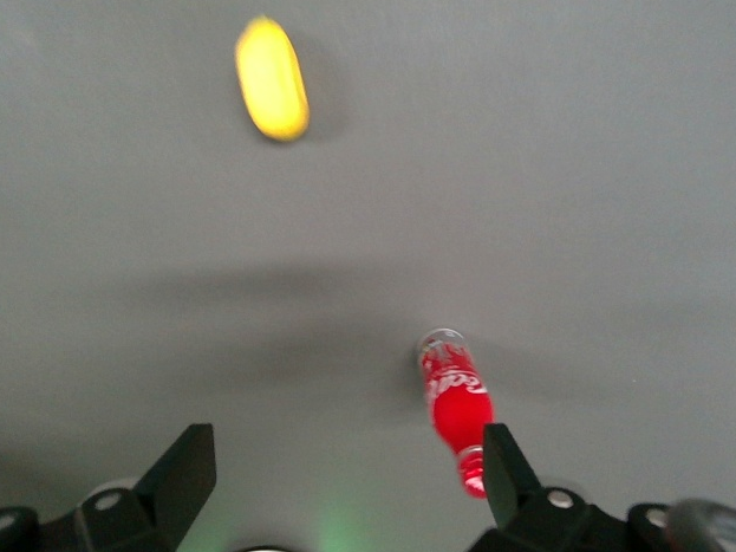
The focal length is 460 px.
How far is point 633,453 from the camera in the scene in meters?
0.510

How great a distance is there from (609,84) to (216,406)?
48.0 centimetres

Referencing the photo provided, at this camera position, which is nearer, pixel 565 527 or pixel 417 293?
pixel 565 527

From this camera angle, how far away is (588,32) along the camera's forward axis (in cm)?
37.0

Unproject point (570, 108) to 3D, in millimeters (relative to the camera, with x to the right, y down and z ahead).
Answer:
(174, -145, 389)

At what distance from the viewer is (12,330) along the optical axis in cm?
44.3

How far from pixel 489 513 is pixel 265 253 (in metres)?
0.399

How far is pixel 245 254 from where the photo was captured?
0.424 m

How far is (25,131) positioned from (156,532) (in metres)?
0.428

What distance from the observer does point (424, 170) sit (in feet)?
1.324

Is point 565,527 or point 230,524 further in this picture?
point 230,524

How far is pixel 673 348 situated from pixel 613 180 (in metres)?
0.197

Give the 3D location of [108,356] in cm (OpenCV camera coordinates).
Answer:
(-26.0, 8.1, 45.4)

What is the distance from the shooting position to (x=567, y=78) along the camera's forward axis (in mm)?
381

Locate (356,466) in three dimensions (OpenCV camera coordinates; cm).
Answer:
(-1.3, 21.2, 50.6)

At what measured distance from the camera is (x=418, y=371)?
1.536ft

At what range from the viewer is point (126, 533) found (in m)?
0.084

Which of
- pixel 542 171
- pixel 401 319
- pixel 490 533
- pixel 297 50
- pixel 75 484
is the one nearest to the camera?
pixel 490 533

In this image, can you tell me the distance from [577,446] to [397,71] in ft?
1.433

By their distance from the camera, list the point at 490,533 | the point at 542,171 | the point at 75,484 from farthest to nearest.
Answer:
the point at 75,484, the point at 542,171, the point at 490,533

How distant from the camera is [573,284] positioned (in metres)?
0.442

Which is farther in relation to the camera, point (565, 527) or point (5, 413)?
point (5, 413)

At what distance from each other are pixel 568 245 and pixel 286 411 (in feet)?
1.082
